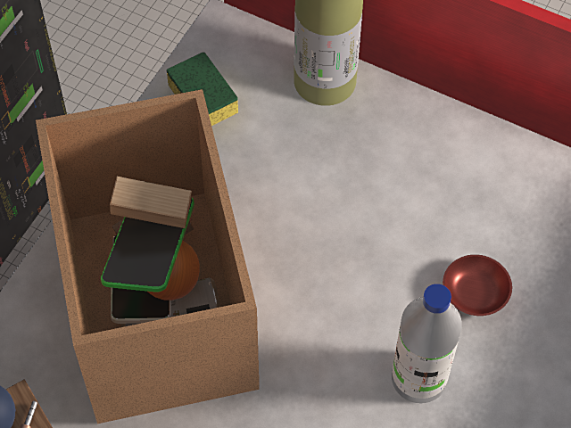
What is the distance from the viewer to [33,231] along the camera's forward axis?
8.354 ft

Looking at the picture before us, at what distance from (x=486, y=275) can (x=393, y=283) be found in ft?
0.396

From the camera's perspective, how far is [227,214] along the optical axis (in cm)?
150.0

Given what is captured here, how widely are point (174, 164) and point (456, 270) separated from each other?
38.4 cm

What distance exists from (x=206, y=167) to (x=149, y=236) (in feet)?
0.403

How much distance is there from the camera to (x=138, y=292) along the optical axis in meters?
1.616

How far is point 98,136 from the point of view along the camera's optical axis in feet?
5.266

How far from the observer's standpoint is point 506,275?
168.7cm

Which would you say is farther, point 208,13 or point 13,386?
point 208,13

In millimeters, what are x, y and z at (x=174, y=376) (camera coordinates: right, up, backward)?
(-129, -189, -1540)

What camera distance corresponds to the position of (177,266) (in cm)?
156.1

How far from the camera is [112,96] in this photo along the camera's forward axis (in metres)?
2.710

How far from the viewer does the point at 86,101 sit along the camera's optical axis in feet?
8.870

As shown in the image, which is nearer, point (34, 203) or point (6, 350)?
point (6, 350)

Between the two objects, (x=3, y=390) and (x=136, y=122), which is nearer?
(x=3, y=390)

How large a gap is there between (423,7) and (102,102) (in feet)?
3.448

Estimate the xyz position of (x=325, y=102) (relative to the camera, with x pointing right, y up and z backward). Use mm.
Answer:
(55, 155, -1840)

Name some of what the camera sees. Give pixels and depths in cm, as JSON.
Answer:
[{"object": "block", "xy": [150, 201], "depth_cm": 155.7}, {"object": "sponge", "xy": [207, 79], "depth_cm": 182.4}]
